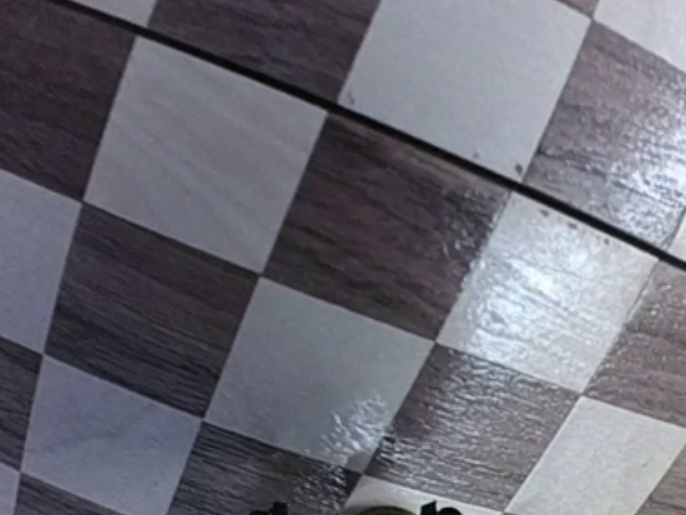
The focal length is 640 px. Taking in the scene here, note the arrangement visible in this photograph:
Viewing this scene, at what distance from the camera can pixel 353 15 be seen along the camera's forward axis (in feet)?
0.29

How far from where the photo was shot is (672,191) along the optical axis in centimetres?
9.8

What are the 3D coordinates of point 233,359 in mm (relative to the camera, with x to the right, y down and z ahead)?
(-18, 17, 105)

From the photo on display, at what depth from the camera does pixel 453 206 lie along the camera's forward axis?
0.10 metres

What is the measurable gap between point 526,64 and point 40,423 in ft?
0.34

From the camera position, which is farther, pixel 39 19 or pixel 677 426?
pixel 677 426

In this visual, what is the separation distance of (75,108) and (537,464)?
10.3 centimetres

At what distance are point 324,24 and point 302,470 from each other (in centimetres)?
7.7

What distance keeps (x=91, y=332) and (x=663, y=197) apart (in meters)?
0.10

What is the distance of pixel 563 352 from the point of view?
0.351 ft

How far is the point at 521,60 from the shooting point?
91 millimetres

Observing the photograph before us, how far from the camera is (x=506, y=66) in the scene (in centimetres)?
9.1

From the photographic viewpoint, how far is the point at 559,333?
106 millimetres

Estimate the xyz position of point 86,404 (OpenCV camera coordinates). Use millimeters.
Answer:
(-46, 27, 108)

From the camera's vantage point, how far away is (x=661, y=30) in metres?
0.09

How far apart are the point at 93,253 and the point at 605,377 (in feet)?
0.30

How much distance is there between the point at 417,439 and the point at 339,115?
0.06 meters

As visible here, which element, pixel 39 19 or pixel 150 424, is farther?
pixel 150 424

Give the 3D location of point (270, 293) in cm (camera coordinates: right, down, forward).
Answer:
(-1.2, 0.6, 10.2)

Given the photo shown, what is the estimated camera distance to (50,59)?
8.8cm

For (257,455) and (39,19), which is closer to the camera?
(39,19)
